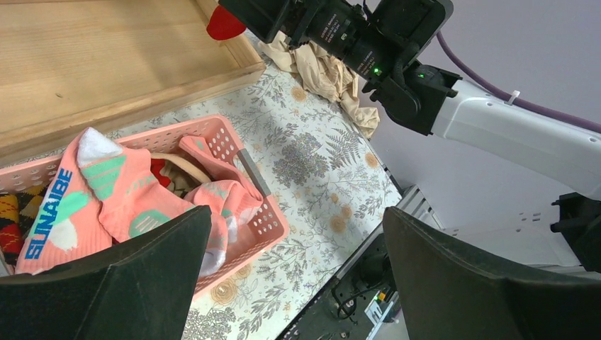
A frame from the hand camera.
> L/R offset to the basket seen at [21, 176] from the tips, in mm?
It's 287 mm left.
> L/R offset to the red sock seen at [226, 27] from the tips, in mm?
It's 97 mm left.
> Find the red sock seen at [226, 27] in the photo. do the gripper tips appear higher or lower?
In the photo, the gripper tips appear lower than the red sock seen at [226, 27].
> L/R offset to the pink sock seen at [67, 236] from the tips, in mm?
It's 245 mm left.
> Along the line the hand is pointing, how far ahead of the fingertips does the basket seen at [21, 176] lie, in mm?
Something like 115 mm.
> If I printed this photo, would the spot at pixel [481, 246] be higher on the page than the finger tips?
No.
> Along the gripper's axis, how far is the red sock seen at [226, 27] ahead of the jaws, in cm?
31.9 cm from the fingertips.
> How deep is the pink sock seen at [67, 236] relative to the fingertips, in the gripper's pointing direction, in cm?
The pink sock seen at [67, 236] is 7.1 cm ahead.
